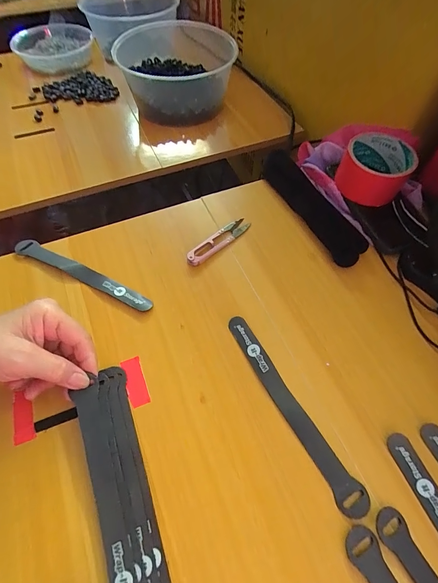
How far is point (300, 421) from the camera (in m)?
0.280
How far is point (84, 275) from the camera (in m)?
0.357
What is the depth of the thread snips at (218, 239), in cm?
38.5
